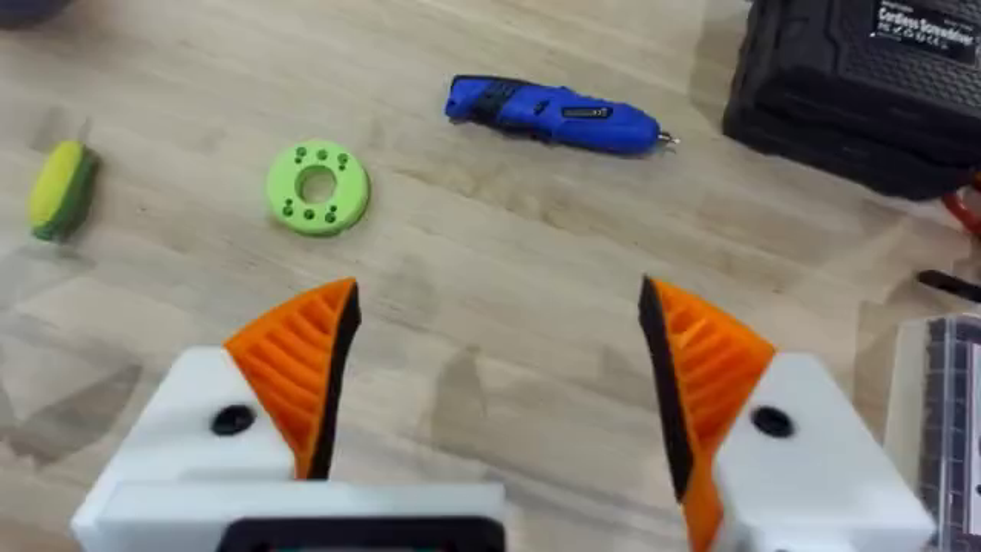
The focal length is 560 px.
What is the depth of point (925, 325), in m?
0.528
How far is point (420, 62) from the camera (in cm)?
56.8
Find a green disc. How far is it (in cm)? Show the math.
Position in the image: (314, 220)
Edge pixels: (267, 188), (368, 188)
Apparent size = 368 - 267 = 101 px
Physical size ≈ 9.0 cm
Distance = focal length · physical size / apparent size = 560 · 9.0 / 101 = 49.9 cm
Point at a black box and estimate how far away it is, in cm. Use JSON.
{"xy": [856, 98], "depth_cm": 47.1}
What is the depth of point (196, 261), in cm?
51.0
